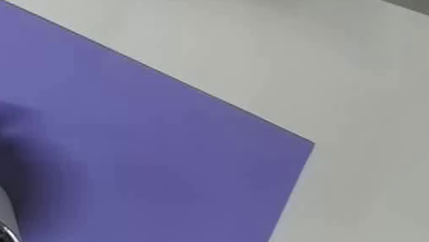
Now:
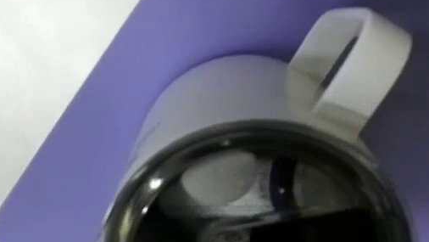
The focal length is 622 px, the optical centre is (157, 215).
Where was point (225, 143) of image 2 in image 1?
out of view
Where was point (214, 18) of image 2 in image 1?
out of view
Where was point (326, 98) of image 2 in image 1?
out of view
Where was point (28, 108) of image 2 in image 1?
out of view
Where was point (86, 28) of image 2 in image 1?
out of view
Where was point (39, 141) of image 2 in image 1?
out of view
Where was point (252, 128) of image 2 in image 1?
out of view
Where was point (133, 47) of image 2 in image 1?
out of view
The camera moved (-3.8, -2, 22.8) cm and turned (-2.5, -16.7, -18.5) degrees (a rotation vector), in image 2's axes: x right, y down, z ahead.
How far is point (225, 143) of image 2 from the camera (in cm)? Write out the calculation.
In image 1: out of view, so can't triangulate
Depth ≈ 15.8 cm
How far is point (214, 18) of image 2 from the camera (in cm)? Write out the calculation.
In image 1: out of view, so can't triangulate
Depth ≈ 23.9 cm
